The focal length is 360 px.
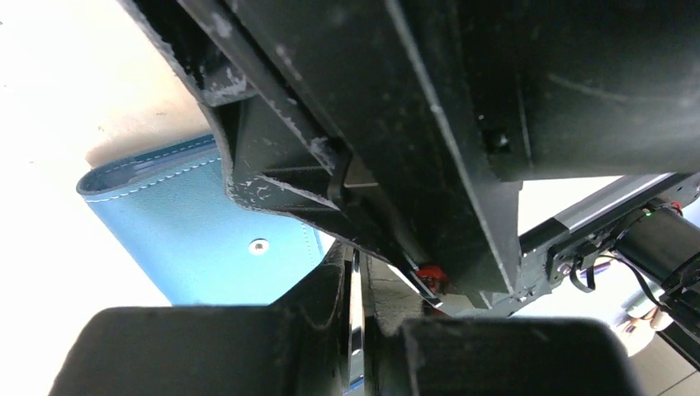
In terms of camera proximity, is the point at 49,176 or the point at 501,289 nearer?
the point at 501,289

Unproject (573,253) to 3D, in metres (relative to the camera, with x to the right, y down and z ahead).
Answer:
(0.213, 0.055, 0.347)

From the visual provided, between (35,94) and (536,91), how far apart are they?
0.137 m

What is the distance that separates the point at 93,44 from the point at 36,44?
0.013m

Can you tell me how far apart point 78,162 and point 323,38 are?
13.6 centimetres

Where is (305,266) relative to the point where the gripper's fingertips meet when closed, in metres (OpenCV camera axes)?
(-0.027, 0.017, 0.044)

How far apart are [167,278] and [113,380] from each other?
0.472 ft

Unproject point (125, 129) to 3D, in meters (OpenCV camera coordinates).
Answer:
(-0.081, -0.024, 0.123)

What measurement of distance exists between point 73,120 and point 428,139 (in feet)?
0.425

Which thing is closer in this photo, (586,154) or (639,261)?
(586,154)

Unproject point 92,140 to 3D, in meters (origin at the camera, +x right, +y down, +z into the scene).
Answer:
(-0.091, -0.020, 0.121)

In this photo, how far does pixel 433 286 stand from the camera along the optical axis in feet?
0.242

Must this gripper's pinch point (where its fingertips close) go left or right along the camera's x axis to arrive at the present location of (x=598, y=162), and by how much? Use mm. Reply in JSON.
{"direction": "right", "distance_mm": 29}

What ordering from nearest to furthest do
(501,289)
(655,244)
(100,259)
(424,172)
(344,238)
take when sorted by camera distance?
(424,172), (501,289), (344,238), (100,259), (655,244)

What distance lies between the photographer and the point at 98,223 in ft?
0.467

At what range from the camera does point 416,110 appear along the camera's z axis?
0.032 m

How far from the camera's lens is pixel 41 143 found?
11.6 centimetres

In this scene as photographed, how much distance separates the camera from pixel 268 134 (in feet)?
0.277

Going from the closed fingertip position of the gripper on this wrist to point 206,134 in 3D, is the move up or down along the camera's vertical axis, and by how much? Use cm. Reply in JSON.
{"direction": "up", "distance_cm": 4.4}

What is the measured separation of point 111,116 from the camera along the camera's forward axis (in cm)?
11.9

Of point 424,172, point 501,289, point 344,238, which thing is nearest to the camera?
point 424,172

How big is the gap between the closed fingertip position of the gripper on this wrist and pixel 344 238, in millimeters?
44

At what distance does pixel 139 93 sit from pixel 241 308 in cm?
11.4

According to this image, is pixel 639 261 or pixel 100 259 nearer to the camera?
pixel 100 259

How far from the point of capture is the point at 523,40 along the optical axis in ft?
0.110

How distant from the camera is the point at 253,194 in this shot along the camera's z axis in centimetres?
12.1

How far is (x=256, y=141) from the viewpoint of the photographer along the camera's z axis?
0.089 m
